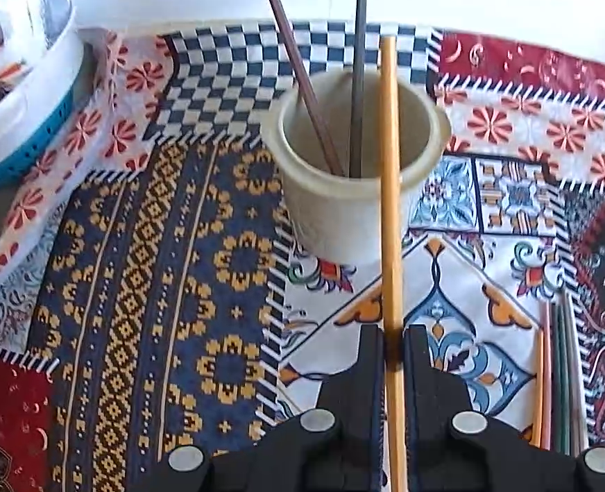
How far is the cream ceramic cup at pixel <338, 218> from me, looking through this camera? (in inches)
8.6

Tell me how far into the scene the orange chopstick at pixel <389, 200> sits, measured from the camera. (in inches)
4.6

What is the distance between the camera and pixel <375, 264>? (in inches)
10.9

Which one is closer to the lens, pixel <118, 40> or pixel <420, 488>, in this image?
pixel <420, 488>

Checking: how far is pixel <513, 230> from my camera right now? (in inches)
11.0

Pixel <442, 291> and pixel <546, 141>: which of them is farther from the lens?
pixel <546, 141>

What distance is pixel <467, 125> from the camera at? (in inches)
12.9

